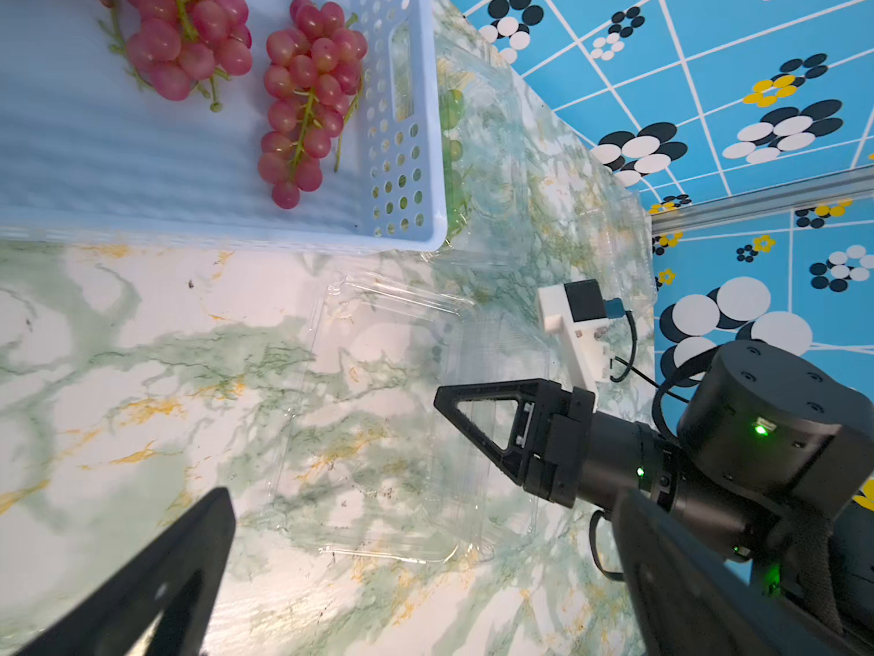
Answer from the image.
Straight-line range from the fingertips to the pale blue perforated basket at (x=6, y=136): 0.246 m.
